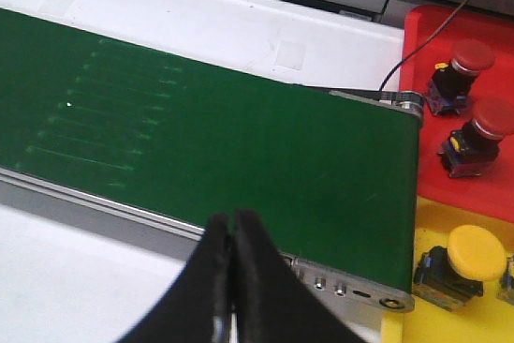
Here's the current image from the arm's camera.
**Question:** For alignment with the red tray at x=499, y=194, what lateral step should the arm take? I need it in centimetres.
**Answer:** right 23.7 cm

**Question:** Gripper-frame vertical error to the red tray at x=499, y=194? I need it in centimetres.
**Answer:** down 13.6 cm

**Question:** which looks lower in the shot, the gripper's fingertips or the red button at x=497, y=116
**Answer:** the gripper's fingertips

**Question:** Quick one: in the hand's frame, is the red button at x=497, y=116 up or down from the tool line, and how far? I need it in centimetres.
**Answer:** down 5.5 cm

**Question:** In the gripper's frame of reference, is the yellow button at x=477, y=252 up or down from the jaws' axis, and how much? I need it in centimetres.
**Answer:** down 11.6 cm

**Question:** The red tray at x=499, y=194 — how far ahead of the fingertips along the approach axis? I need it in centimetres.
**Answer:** 27.2 cm

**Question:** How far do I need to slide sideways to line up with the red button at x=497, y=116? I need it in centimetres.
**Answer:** right 21.0 cm

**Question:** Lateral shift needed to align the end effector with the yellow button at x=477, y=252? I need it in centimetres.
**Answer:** right 15.8 cm

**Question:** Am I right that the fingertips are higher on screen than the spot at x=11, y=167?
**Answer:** no

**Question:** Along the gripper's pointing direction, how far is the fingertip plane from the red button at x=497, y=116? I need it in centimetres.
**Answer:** 25.4 cm

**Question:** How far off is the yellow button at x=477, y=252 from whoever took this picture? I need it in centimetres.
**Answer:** 30.4 cm

